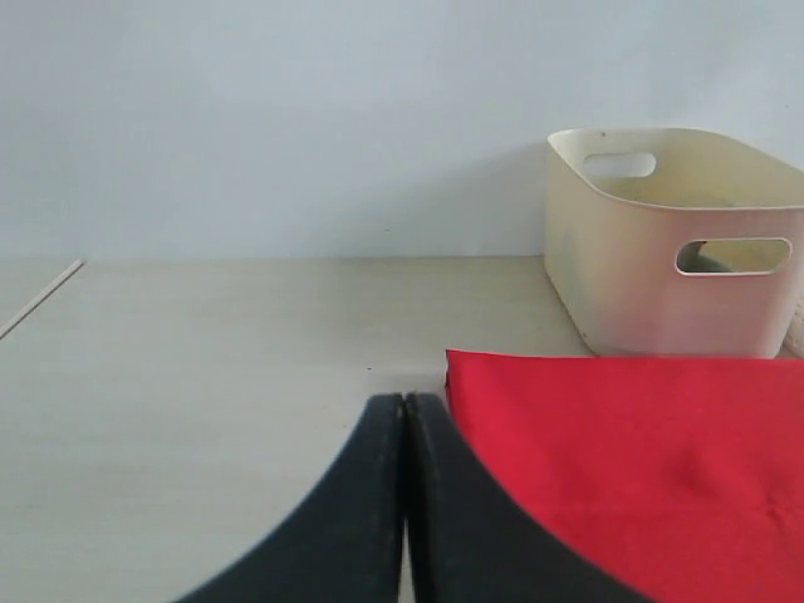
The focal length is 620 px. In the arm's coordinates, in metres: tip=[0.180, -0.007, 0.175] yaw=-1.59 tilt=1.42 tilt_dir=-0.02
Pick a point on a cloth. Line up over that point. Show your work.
Cloth: pixel (616, 452)
Where the gripper would land: below the image
Gap right in the image ≈ 0.137 m
Gap up in the image ≈ 0.204 m
Image right, in the arm's axes = (cos(yaw), sin(yaw)) = (cos(-1.59), sin(-1.59)) = (-0.019, -1.000)
Image up, in the arm's axes = (-sin(yaw), cos(yaw)) = (1.000, -0.019)
Move = gap right × image right + gap up × image up = 0.137 × (-0.019, -1.000) + 0.204 × (1.000, -0.019) = (0.201, -0.141) m
Target = tip + move = (0.180, -0.007) + (0.201, -0.141) = (0.381, -0.148) m
Distance to move = √(0.201² + (-0.141)²) = 0.246 m
Already lined up (within 0.02 m)? 0.246 ≥ 0.02, so no
